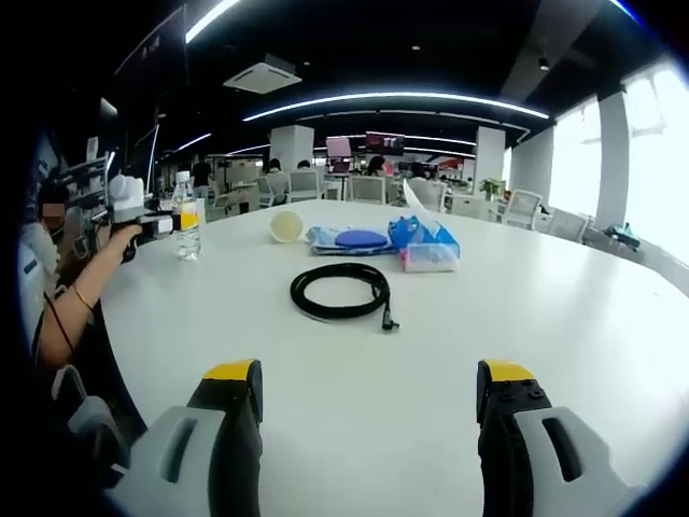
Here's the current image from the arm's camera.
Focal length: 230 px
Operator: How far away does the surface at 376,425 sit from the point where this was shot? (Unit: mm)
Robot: It's about 127 mm away.
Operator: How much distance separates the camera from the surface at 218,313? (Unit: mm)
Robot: Close to 230 mm.
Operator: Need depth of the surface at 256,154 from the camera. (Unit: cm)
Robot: About 504.1 cm from the camera.
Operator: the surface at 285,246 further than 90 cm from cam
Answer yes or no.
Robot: No
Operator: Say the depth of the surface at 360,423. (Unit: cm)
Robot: The surface at 360,423 sits about 12.8 cm away.
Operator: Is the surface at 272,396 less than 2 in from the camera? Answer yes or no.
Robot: No
